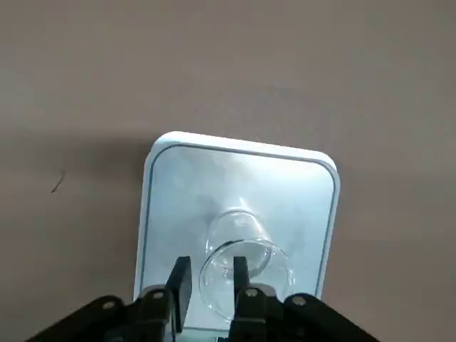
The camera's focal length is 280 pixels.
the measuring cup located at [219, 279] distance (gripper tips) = 2 in
